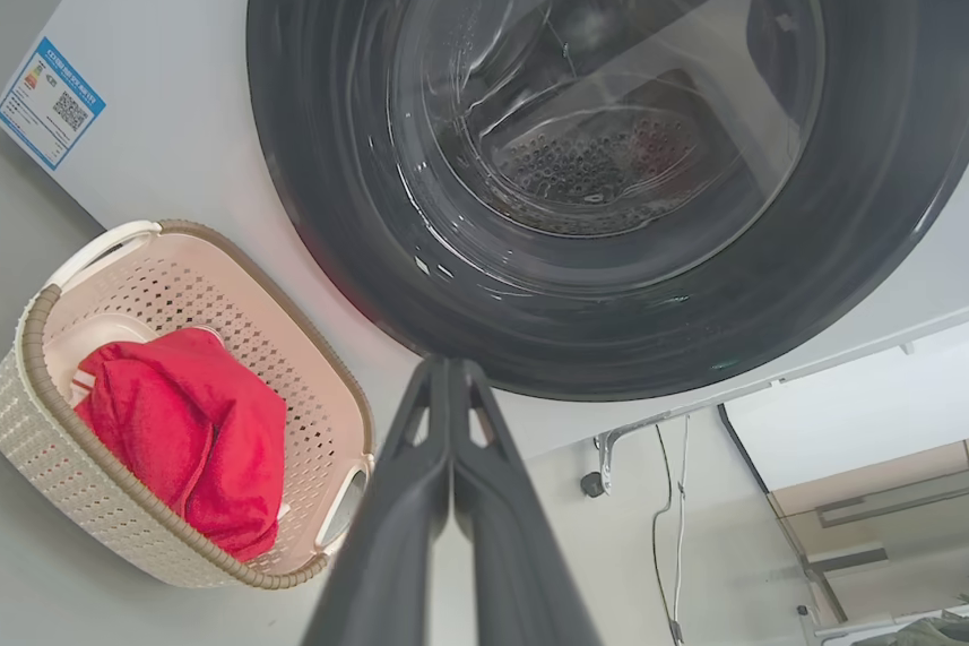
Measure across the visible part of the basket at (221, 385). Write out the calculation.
Physical span ~ 21.8 cm
Edges: (86, 529), (295, 307)
Span in the image = sqrt((295 - 86)**2 + (529 - 307)**2) = 305 px
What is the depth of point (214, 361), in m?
0.435
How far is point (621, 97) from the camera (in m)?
0.387
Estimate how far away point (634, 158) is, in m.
0.405
